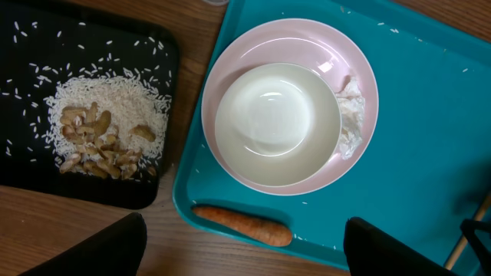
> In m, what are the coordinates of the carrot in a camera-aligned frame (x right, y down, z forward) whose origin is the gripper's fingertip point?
[0.023, 0.074, 0.197]
